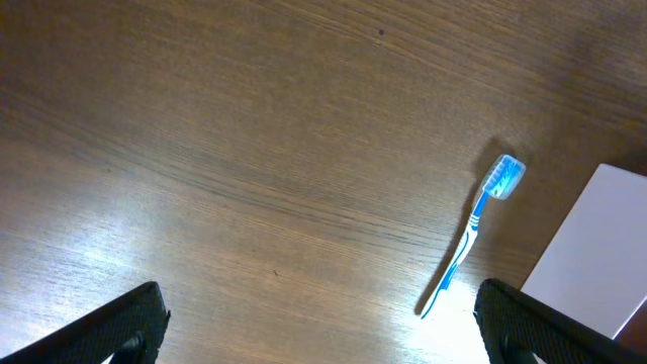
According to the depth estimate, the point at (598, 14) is 24.9 cm from the camera.
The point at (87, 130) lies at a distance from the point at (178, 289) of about 17.4 cm.
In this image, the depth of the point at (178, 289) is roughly 33.8 cm.
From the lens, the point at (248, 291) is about 33.7 cm away.
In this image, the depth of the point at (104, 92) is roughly 27.6 cm.
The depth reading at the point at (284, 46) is 26.1 cm.
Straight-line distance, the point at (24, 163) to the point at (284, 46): 26.2 cm.
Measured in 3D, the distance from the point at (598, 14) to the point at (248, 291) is 38.6 cm.
